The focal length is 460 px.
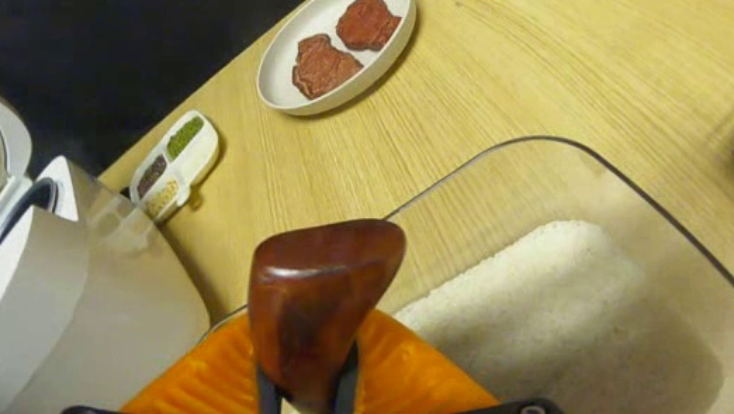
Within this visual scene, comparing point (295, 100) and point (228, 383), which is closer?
point (228, 383)

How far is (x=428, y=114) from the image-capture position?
1.189ft

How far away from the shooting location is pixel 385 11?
0.431 meters

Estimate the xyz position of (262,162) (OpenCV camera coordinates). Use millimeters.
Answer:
(-110, -52, 466)

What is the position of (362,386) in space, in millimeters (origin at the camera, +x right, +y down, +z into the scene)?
(0, 52, 106)

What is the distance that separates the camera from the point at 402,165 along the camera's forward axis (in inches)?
13.89

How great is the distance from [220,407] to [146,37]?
0.696m

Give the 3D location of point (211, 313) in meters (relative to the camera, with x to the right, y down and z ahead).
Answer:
(-0.137, 0.117, 0.391)

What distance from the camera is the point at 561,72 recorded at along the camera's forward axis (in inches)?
11.78

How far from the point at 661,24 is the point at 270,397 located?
0.347 m

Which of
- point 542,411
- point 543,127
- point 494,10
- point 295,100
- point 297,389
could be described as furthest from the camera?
point 295,100

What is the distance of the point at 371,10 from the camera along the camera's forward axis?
44.6 cm

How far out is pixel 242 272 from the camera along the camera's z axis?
0.394m

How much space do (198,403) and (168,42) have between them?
27.35 inches

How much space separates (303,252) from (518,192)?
0.220 meters

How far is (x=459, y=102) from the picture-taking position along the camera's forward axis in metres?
0.348

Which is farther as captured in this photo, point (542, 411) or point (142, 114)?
point (142, 114)

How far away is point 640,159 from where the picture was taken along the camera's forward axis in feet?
0.780

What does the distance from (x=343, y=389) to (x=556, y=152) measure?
0.229 m

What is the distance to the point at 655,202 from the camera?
0.221 meters

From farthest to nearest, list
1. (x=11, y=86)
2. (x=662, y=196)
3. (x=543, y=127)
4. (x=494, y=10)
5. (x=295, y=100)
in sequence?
(x=11, y=86), (x=295, y=100), (x=494, y=10), (x=543, y=127), (x=662, y=196)

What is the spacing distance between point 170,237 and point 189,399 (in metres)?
0.445
